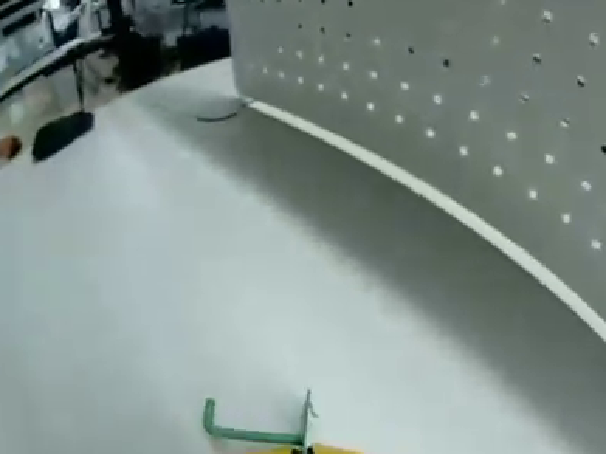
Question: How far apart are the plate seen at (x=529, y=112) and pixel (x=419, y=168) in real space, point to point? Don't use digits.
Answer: ten centimetres

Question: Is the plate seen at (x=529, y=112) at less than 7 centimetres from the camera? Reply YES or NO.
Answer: NO

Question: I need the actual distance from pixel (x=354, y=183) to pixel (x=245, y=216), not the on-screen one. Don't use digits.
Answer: eight centimetres

